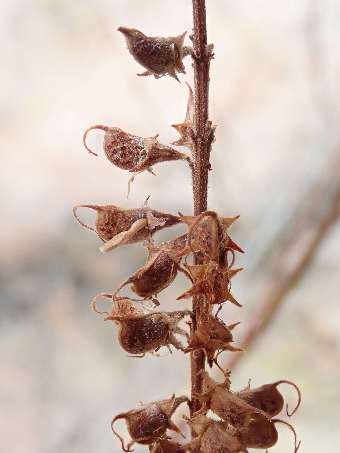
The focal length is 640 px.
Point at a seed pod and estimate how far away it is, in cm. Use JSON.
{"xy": [126, 224], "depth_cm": 6.6}
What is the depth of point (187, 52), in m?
0.062
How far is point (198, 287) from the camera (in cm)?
6.1
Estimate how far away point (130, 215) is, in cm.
6.6
